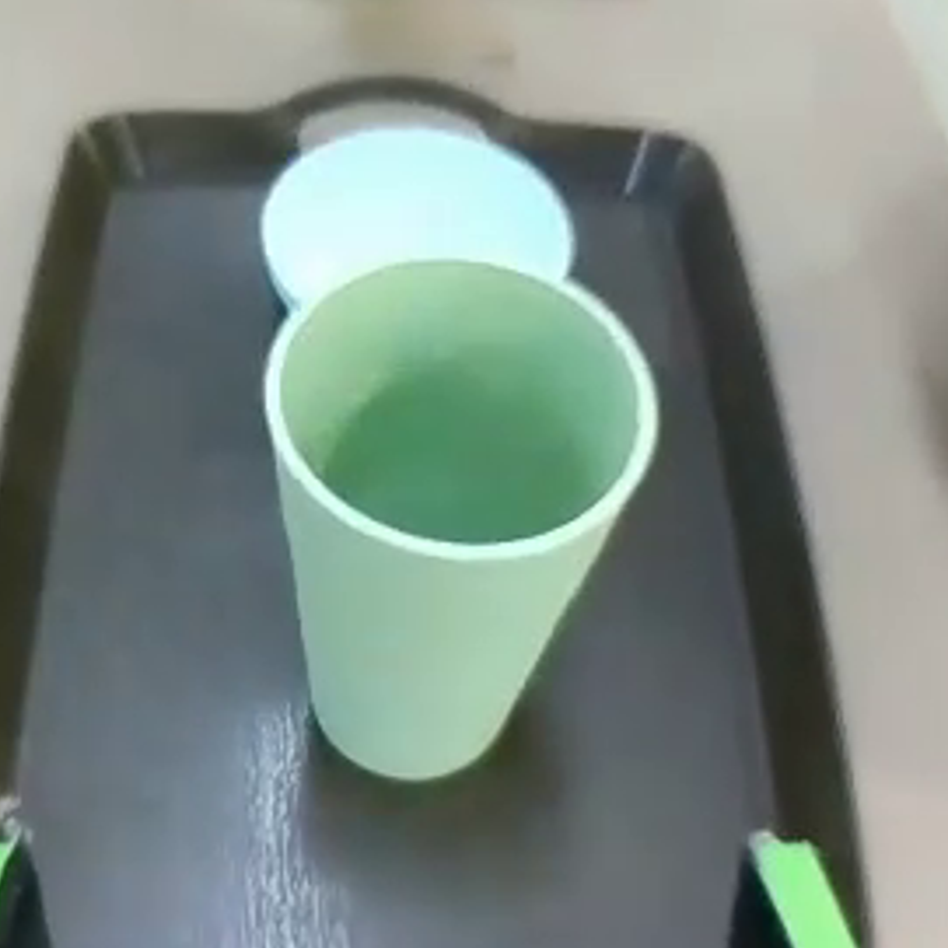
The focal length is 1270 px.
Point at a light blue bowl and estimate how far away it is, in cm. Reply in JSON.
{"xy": [376, 197], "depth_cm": 46.7}
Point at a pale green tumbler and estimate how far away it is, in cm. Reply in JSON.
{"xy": [463, 411], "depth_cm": 34.3}
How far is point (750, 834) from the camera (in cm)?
39.7
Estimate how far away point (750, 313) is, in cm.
48.6
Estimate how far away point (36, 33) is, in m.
0.613
